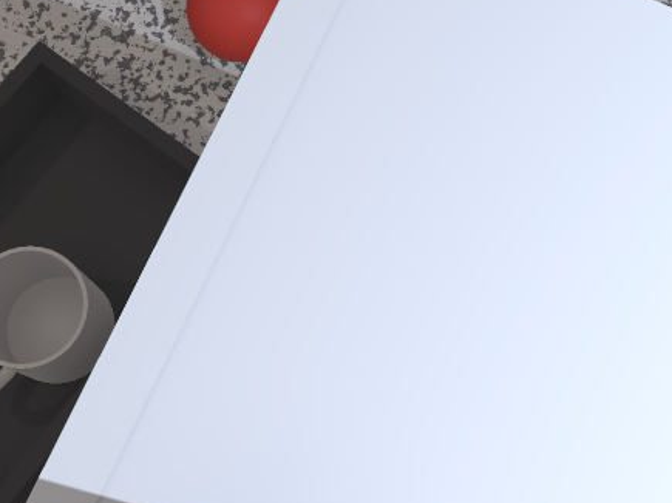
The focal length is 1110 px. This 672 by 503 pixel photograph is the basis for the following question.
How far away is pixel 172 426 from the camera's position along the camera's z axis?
26.8 cm

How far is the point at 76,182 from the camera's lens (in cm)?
86.5

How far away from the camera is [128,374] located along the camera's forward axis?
27.0 centimetres

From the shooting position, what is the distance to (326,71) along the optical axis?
0.944 ft

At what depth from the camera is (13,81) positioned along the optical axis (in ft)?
2.647

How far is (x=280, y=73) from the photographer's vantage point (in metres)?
0.287

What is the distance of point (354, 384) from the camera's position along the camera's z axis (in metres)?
0.270

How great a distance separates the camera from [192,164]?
0.793 m

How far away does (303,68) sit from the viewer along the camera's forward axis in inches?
11.31
